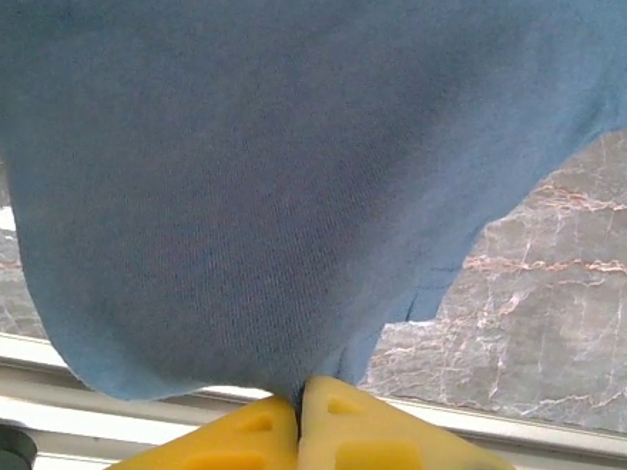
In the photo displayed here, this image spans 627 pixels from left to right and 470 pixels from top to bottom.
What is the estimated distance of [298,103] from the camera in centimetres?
14.4

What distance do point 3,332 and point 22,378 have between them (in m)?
0.017

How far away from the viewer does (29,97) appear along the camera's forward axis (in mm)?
129

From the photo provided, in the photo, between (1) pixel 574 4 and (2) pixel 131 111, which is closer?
(2) pixel 131 111

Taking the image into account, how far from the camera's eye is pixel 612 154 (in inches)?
7.71

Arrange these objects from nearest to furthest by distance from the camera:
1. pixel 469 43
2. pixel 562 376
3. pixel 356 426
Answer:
pixel 356 426 < pixel 469 43 < pixel 562 376

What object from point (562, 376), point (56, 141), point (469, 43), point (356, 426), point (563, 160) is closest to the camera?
point (356, 426)

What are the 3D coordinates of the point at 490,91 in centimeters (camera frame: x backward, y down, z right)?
(-15.4, -4.0, 4.9)

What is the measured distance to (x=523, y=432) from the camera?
0.754 ft

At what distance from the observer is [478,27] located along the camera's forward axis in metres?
0.154

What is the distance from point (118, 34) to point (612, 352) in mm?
214

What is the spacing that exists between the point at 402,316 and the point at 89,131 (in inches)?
4.39

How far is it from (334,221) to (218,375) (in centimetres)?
4.6

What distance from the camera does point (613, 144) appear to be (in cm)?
19.5

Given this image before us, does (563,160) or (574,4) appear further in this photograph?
(563,160)

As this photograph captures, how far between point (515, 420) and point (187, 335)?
15.5 cm

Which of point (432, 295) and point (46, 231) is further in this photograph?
point (432, 295)

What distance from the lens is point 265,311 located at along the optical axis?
0.412 ft

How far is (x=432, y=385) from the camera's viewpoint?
0.688 feet

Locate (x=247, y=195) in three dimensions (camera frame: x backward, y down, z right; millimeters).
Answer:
(-140, -10, -17)

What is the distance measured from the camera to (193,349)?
12.6 centimetres

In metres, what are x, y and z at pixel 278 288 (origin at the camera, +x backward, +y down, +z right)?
(-0.129, 0.012, -0.008)

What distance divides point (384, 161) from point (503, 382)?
117mm
